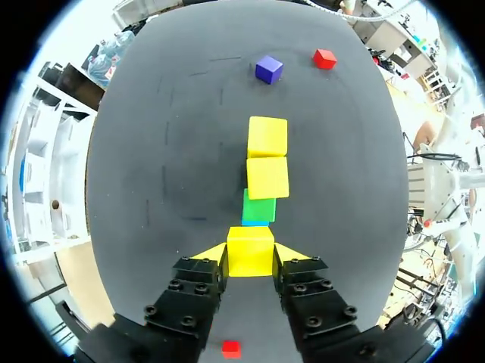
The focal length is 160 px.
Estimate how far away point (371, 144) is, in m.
0.213
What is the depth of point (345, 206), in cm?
20.7
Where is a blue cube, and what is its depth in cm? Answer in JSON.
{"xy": [268, 67], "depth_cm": 18.4}
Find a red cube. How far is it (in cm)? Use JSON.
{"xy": [323, 58], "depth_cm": 18.8}
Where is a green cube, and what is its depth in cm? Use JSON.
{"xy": [256, 209], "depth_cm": 14.6}
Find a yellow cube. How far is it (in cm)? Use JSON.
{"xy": [268, 131], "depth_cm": 11.9}
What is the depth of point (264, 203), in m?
0.146
